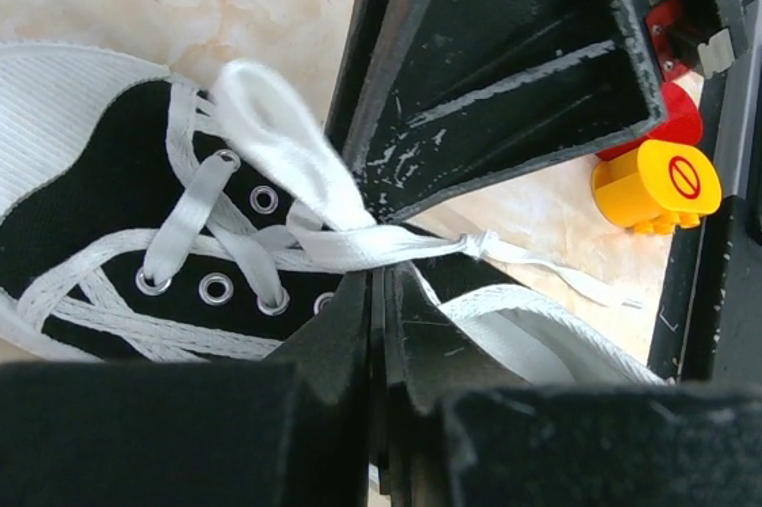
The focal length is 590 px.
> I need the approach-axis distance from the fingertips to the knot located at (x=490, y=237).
69 millimetres
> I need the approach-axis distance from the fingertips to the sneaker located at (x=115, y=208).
16 millimetres
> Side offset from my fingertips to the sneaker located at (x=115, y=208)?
72 millimetres to the left
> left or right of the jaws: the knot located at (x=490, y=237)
right
